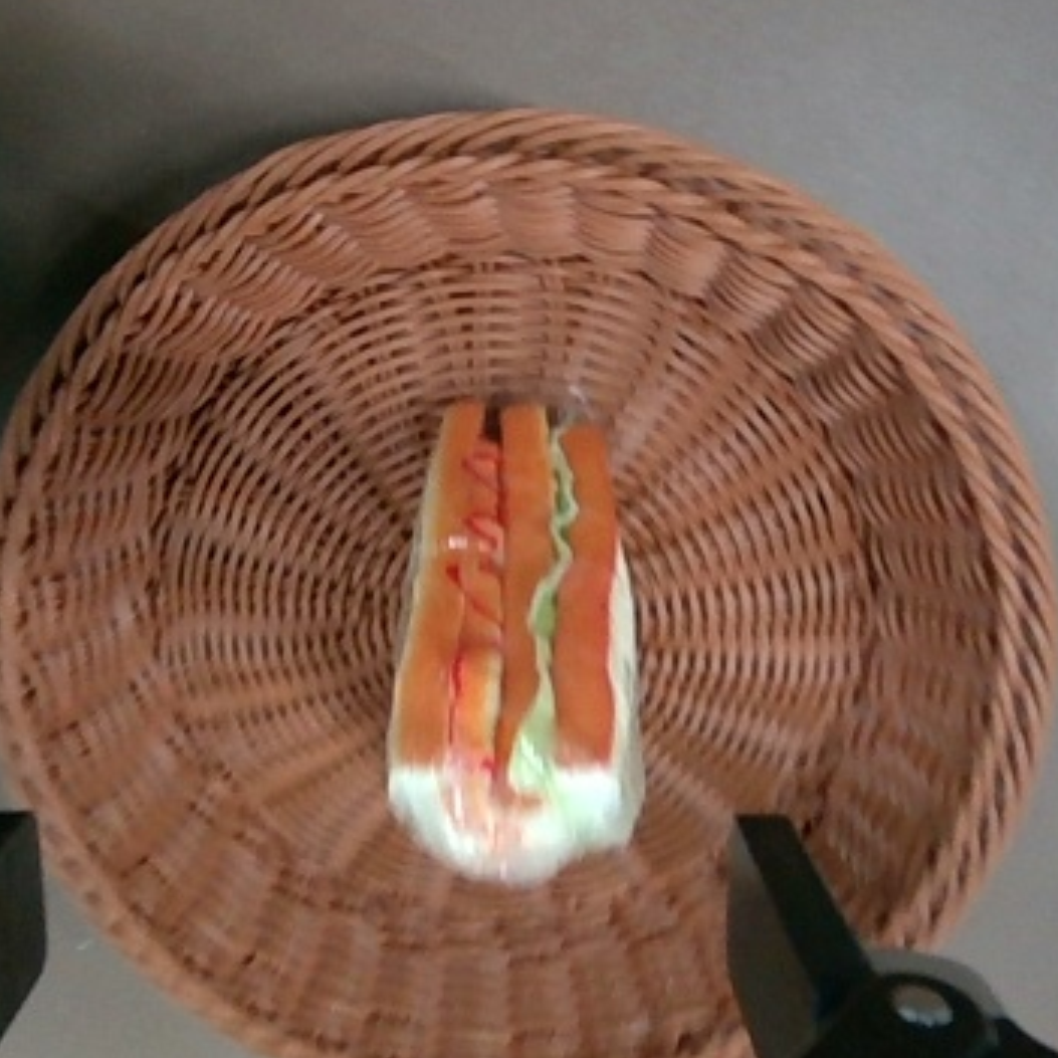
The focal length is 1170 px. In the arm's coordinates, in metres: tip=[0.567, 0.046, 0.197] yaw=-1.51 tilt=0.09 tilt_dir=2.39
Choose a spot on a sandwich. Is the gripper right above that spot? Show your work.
Sandwich: at (519, 628)
Spot straight below the gripper: (455, 576)
Offset right in the picture ~ 0.016 m
Offset up in the picture ~ -0.008 m
Picture right, in the arm's axes = (cos(yaw), sin(yaw)) = (cos(-1.51), sin(-1.51)) = (0.061, -0.998)
Picture up, in the arm's axes = (-sin(yaw), cos(yaw)) = (0.998, 0.061)
Move = offset right * picture right + offset up * picture up = 0.016 * (0.061, -0.998) + (-0.008) * (0.998, 0.061) = (-0.007, -0.016) m
New position = tip + move = (0.567, 0.046) + (-0.007, -0.016) = (0.560, 0.030) m
Length of the move = sqrt((-0.007)**2 + (-0.016)**2) = 0.017 m
Lined up (within 0.02 m)? 0.017 < 0.02, so yes
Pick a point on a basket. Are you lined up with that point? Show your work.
Basket: at (206, 504)
Spot straight below the gripper: (455, 576)
Offset right in the picture ~ -0.081 m
Offset up in the picture ~ -0.003 m
Picture right, in the arm's axes = (cos(yaw), sin(yaw)) = (cos(-1.51), sin(-1.51)) = (0.061, -0.998)
Picture up, in the arm's axes = (-sin(yaw), cos(yaw)) = (0.998, 0.061)
Move = offset right * picture right + offset up * picture up = -0.081 * (0.061, -0.998) + (-0.003) * (0.998, 0.061) = (-0.008, 0.081) m
New position = tip + move = (0.567, 0.046) + (-0.008, 0.081) = (0.559, 0.127) m
Length of the move = sqrt((-0.008)**2 + 0.081**2) = 0.081 m
Lined up (within 0.02 m)? 0.081 >= 0.02, so no
